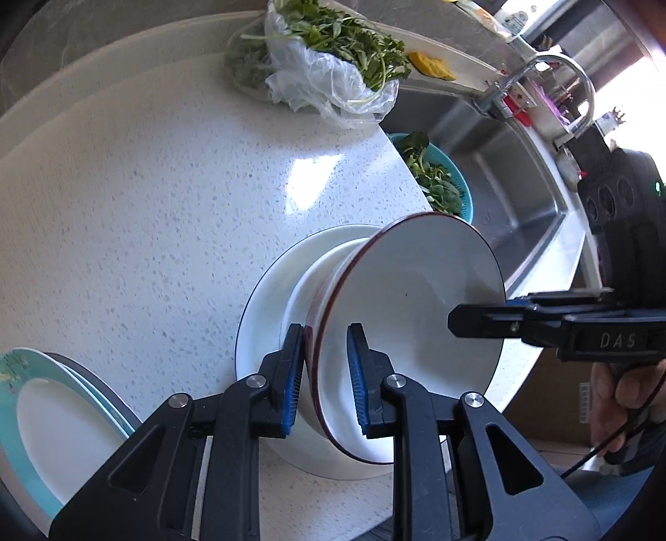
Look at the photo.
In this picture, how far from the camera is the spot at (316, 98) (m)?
0.180
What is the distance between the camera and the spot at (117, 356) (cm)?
13.9
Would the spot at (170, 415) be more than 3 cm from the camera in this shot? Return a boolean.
true
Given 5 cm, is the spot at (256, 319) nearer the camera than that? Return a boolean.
false
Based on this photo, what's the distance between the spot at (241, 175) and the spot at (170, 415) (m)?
0.185
